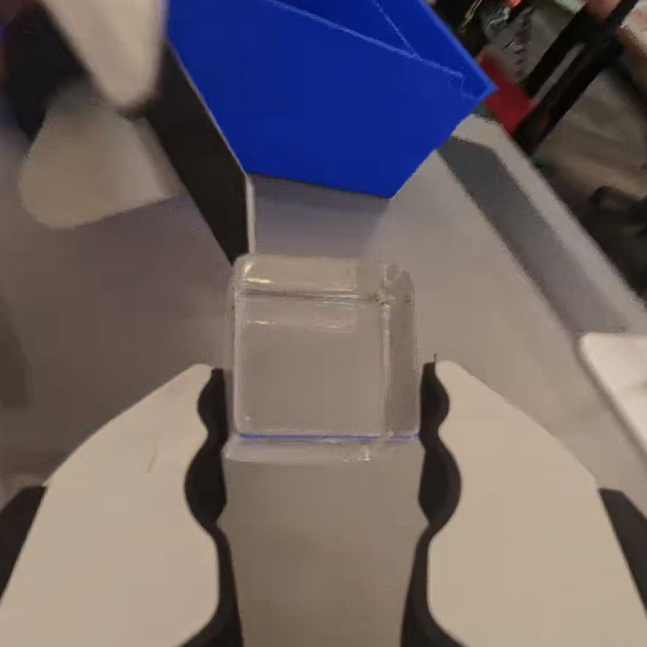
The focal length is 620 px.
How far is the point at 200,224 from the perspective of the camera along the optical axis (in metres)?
0.349

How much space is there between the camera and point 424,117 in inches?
16.71

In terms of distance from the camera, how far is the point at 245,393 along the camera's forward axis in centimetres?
12.1

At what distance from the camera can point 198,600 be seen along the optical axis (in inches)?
2.74

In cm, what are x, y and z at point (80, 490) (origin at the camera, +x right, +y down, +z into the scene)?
(-3.6, 2.5, 8.8)

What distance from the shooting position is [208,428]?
10.5 cm

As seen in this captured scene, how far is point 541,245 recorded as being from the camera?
1.937 feet

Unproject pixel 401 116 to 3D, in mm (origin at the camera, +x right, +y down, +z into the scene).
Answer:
(49, -125, 414)

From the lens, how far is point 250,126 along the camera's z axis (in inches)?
14.82

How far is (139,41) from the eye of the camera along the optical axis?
0.335 ft

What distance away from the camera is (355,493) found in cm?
27.2
